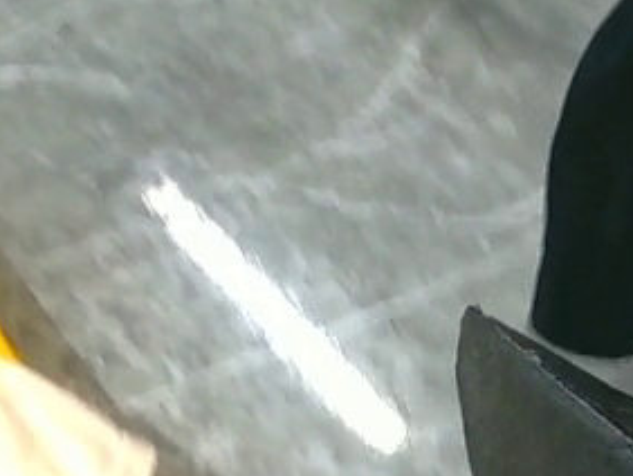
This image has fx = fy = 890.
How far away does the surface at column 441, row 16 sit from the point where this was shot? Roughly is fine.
548mm
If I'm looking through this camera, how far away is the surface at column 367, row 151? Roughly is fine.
515mm
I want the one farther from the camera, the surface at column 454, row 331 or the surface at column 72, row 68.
the surface at column 72, row 68
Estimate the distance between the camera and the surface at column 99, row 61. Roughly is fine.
575mm
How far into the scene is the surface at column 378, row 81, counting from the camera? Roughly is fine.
536mm
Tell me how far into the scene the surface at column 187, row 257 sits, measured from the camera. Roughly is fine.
504mm
